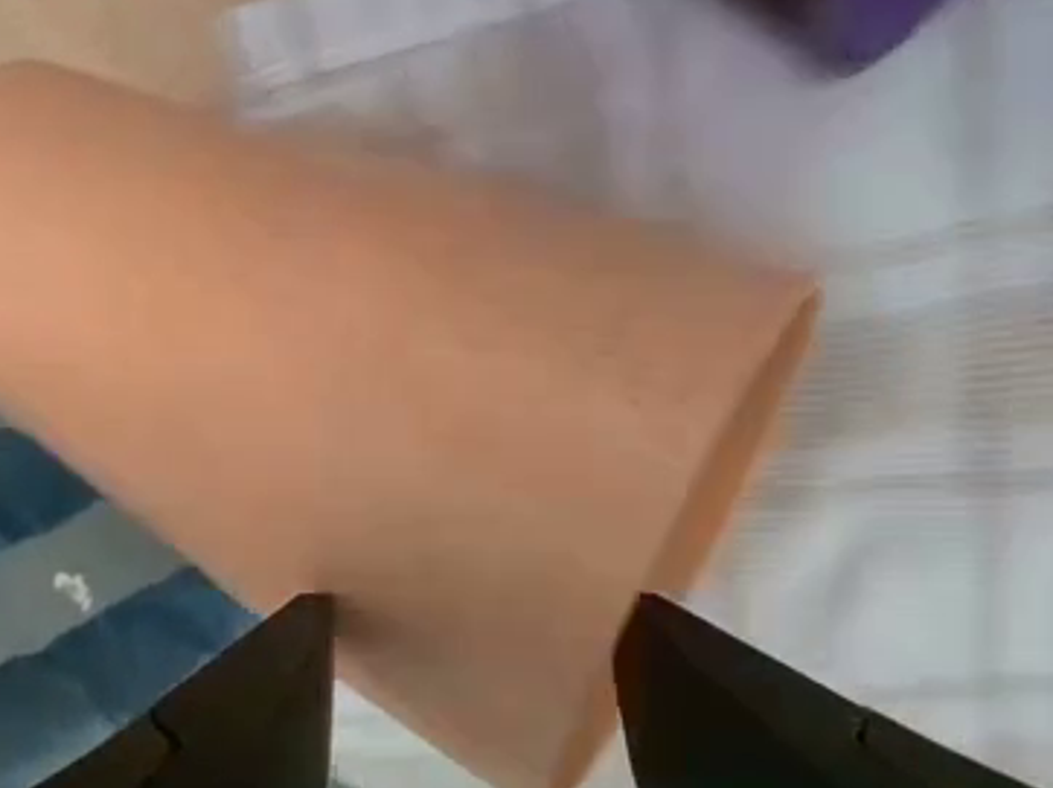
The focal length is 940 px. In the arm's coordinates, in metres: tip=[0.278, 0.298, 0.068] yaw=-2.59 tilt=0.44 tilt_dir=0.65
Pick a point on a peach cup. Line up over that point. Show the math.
Peach cup: pixel (321, 449)
Spot straight below the gripper: (490, 629)
Gap right in the image ≈ -0.023 m
Gap up in the image ≈ 0.018 m
Image right, in the arm's axes = (cos(yaw), sin(yaw)) = (cos(-2.59), sin(-2.59)) = (-0.852, -0.524)
Image up, in the arm's axes = (-sin(yaw), cos(yaw)) = (0.524, -0.852)
Move = gap right × image right + gap up × image up = -0.023 × (-0.852, -0.524) + 0.018 × (0.524, -0.852) = (0.029, -0.003) m
Goal = tip + move = (0.278, 0.298) + (0.029, -0.003) = (0.307, 0.295) m
Length of the move = √(0.029² + (-0.003)²) = 0.029 m
Lined up to begin with (within 0.02 m)? 0.029 ≥ 0.02, so no
